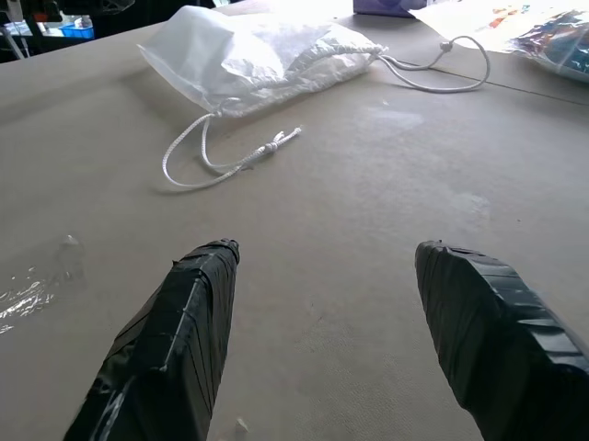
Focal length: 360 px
Prompt: camera to the point at (206, 82) distance pls
[A] 30.0 cm [B] 58.4 cm
Response: [A]

Prompt: Give the depth of the point at (272, 28) relative to the camera.
[A] 34.8 cm [B] 18.6 cm [C] 9.9 cm
Response: [A]

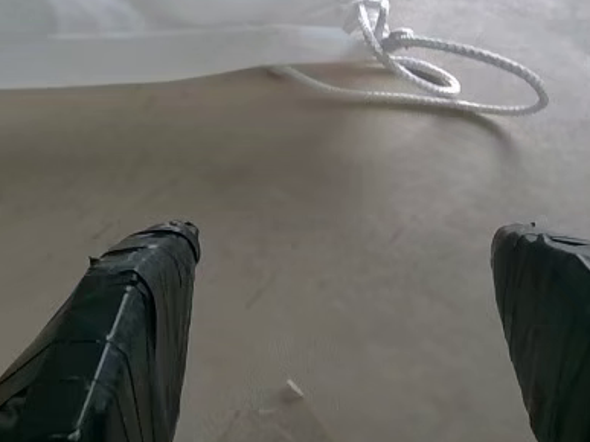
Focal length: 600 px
Prompt: camera to the point at (442, 346) distance pls
[A] 6.0 cm [B] 9.1 cm [C] 13.8 cm [D] 3.9 cm
Response: [C]

Prompt: Give the depth of the point at (160, 112) relative to the camera.
[A] 30.6 cm [B] 19.9 cm
Response: [B]

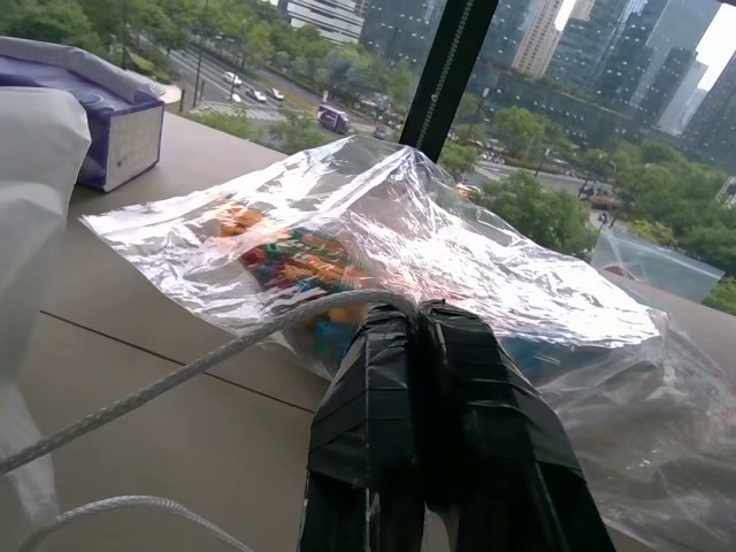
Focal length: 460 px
Prompt: camera to the point at (504, 367) distance pls
[A] 11.7 cm [B] 6.9 cm [C] 19.8 cm
Response: [B]

Prompt: Give the depth of the point at (347, 359) relative to the camera.
[A] 15.7 cm [B] 30.8 cm [C] 8.0 cm
Response: [C]

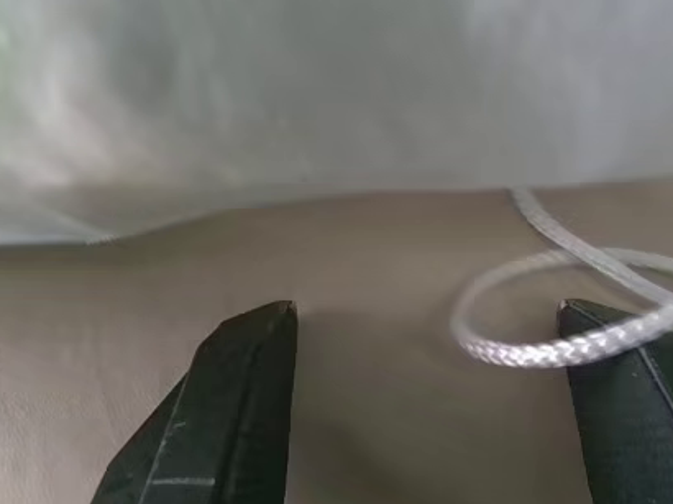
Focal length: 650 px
Prompt: camera to the point at (531, 273) distance pls
[A] 5.3 cm [B] 10.6 cm
Response: [B]

Prompt: Give the depth of the point at (550, 324) relative to the camera.
[A] 10.0 cm [B] 15.7 cm
Response: [A]

